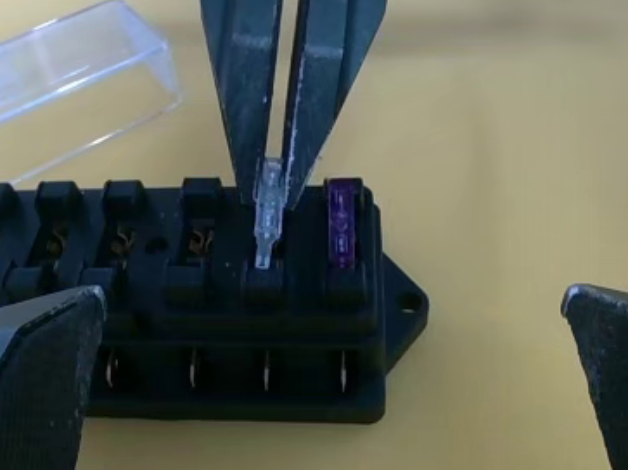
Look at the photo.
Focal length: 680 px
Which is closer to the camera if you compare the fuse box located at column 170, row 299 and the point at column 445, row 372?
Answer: the fuse box located at column 170, row 299
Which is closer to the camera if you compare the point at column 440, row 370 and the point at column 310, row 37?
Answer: the point at column 310, row 37
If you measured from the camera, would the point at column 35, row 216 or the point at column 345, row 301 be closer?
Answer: the point at column 345, row 301
